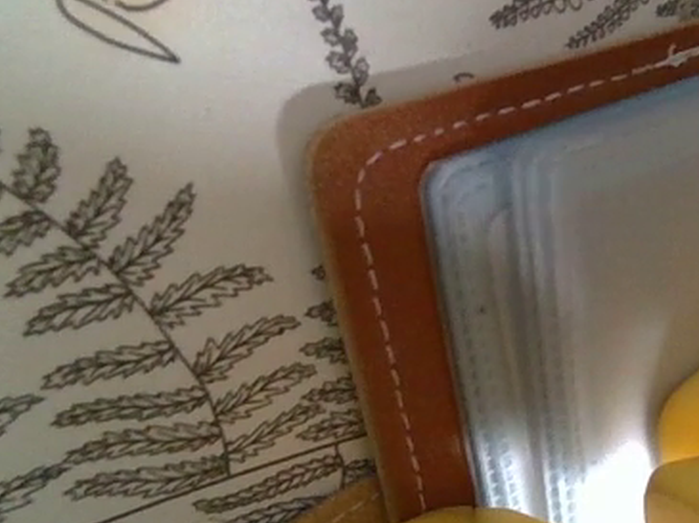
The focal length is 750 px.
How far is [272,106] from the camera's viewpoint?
71 millimetres

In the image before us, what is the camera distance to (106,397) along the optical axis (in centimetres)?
7.4

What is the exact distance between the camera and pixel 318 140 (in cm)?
7.2

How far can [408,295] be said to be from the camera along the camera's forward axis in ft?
0.252

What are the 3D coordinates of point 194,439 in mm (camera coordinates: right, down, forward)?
(-16, 18, 79)

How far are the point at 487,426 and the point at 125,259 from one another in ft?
0.137

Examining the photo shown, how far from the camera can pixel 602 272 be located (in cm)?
7.8

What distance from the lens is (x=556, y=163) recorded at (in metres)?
0.071

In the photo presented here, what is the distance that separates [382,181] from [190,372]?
0.027 meters

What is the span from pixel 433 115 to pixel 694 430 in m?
0.048

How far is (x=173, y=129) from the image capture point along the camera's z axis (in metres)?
0.068

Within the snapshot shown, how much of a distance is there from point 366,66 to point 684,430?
0.183ft

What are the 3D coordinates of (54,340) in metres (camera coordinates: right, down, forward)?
(-0.026, 0.007, 0.070)

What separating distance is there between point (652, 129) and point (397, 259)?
0.030m

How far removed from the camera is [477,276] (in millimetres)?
76

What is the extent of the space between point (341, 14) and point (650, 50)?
35 millimetres

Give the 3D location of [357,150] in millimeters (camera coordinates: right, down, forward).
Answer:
(1, -11, 72)

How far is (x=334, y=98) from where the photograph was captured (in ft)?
0.239
